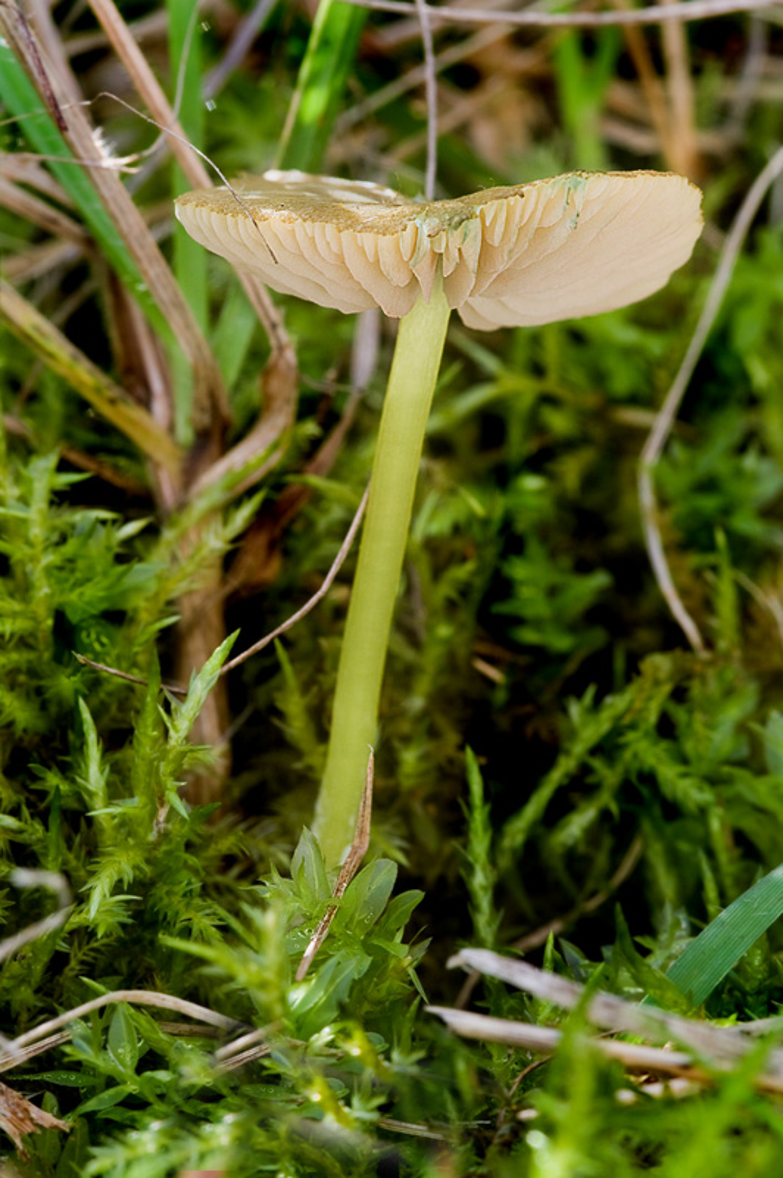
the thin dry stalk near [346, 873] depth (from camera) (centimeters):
9.1
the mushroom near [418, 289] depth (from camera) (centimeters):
9.5
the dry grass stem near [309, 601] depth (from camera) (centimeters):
10.2
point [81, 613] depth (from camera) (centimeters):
10.4
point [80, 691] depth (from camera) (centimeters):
10.2
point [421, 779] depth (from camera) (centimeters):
11.6
